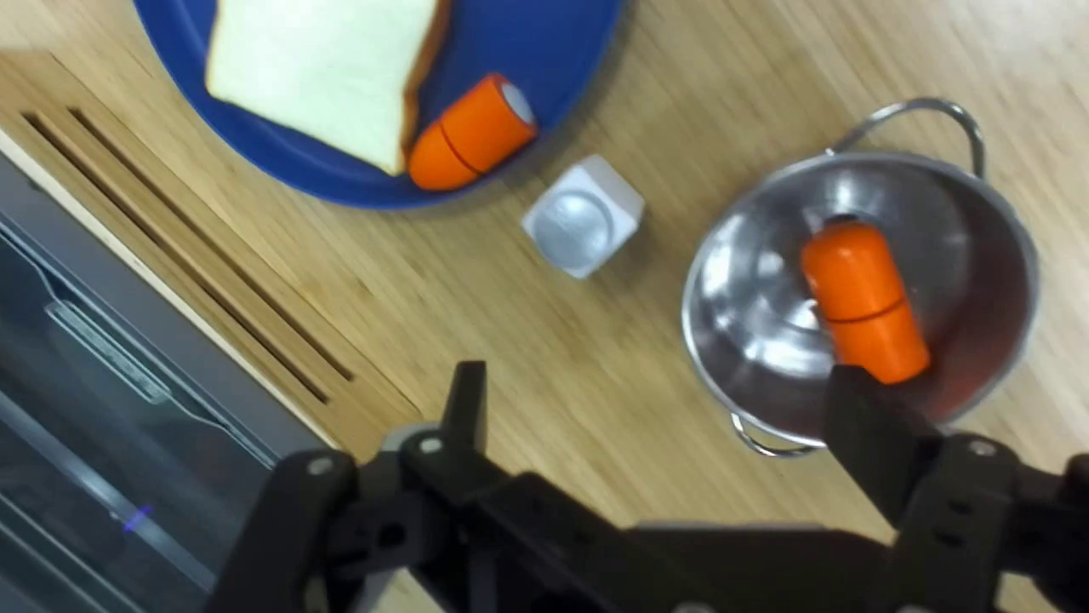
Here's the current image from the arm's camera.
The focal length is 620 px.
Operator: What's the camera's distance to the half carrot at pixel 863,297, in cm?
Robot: 25.0 cm
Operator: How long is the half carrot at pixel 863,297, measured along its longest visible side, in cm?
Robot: 7.1 cm
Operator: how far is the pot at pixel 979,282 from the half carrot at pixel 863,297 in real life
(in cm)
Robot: 4.6 cm
